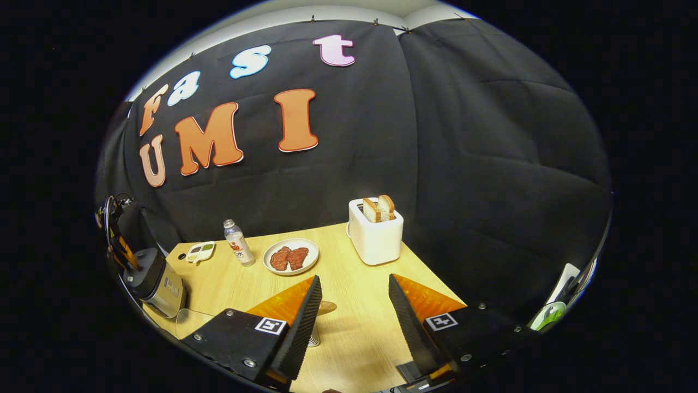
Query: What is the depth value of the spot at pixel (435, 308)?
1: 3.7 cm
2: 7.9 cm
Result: 2: 7.9 cm
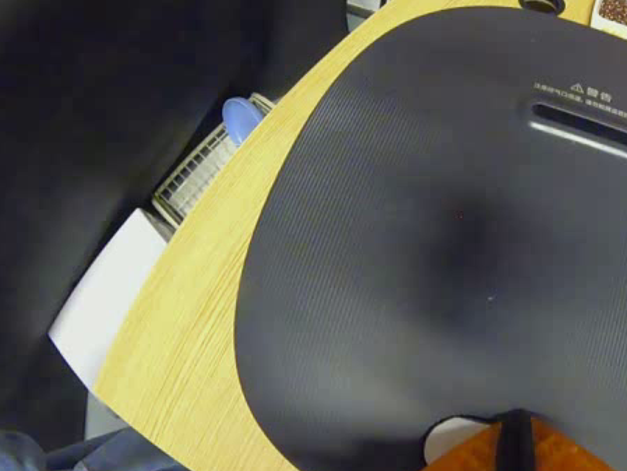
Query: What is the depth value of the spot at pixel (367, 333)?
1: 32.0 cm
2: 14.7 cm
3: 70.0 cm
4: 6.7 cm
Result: 2: 14.7 cm
